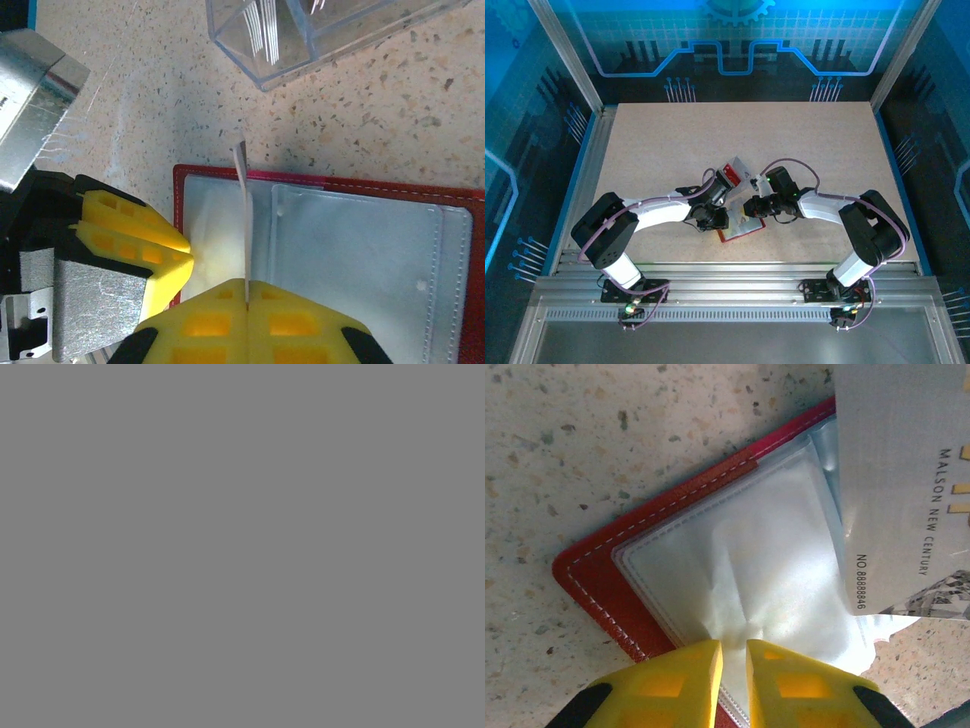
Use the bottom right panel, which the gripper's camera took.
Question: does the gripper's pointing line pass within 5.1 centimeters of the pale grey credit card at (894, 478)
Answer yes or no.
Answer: no

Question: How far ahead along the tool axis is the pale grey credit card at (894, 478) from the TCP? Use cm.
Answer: 0.8

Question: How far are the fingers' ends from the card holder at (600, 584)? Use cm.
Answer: 4.5

